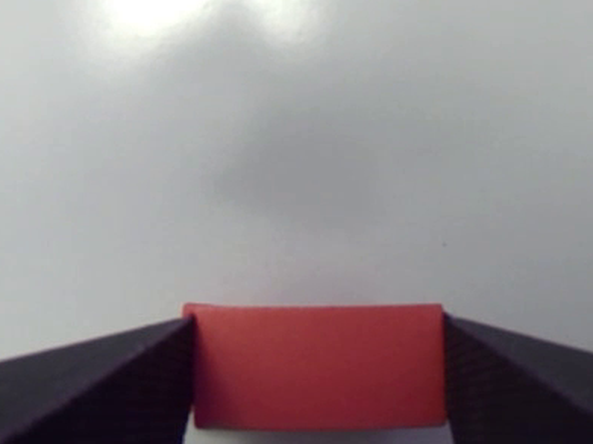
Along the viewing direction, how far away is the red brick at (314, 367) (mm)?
140 millimeters
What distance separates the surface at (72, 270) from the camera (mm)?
145 millimeters
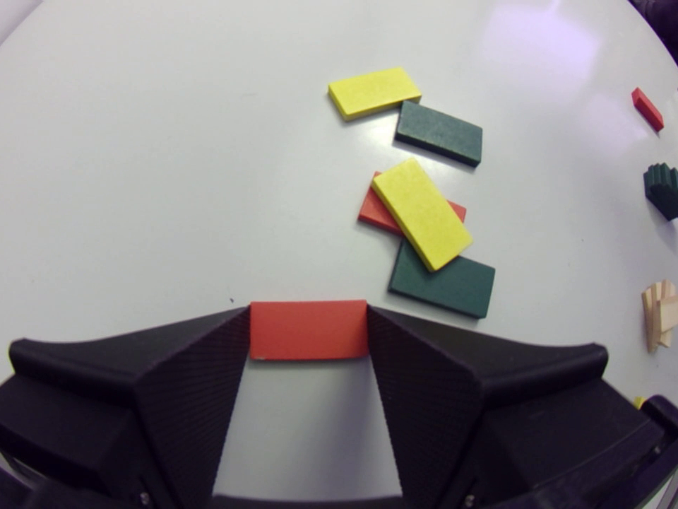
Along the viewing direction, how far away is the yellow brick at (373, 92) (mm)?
135 millimeters
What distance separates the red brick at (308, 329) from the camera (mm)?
129 millimeters
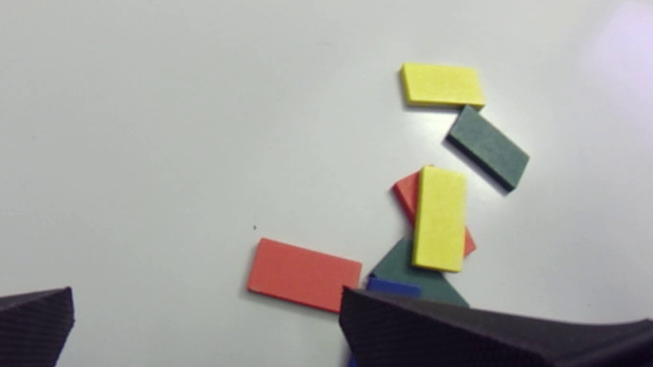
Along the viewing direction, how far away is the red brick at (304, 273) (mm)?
166 millimeters
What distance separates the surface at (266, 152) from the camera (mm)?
185 millimeters
